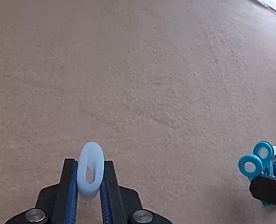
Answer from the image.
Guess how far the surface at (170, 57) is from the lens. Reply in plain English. From where the picture was taken, the surface at (170, 57) is about 23.0cm away.
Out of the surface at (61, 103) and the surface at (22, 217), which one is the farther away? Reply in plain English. Comparing the surface at (22, 217) and the surface at (61, 103), the more distant object is the surface at (61, 103).
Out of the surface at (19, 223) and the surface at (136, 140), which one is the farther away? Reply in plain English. Between the surface at (19, 223) and the surface at (136, 140), the one lying at greater depth is the surface at (136, 140).
